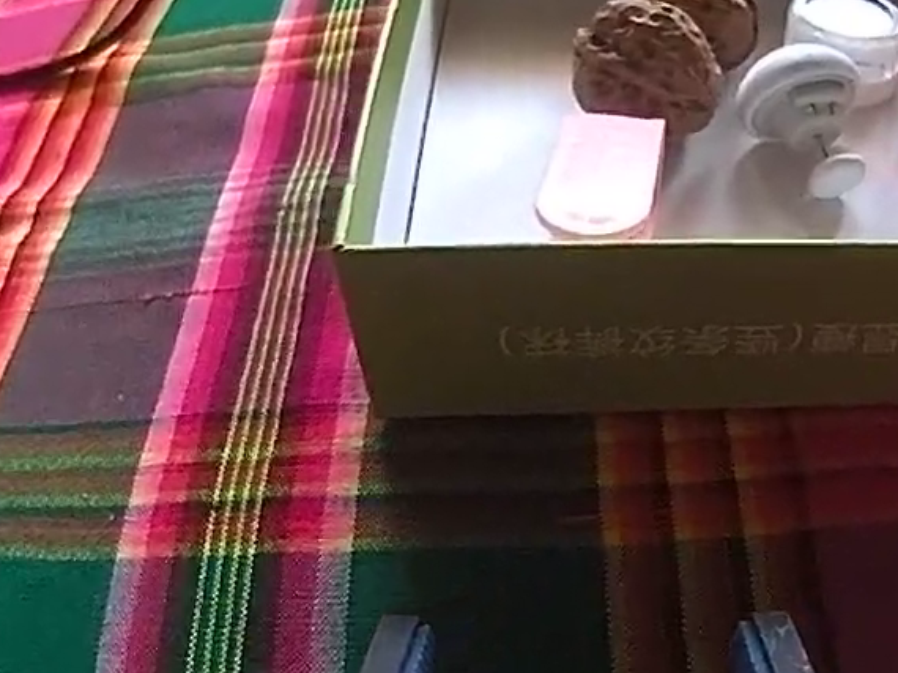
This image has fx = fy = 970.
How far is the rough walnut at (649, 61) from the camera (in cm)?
18.4
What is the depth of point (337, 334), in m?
0.17
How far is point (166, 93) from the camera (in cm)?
21.7
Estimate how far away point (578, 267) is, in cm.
12.5
